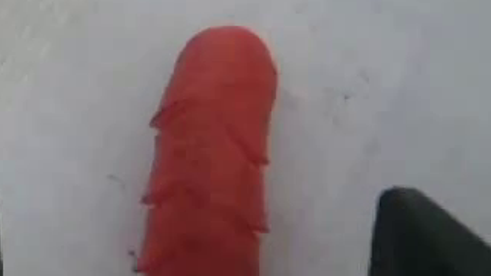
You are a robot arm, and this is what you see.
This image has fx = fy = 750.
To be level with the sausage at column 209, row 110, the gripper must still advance 6.0 cm.
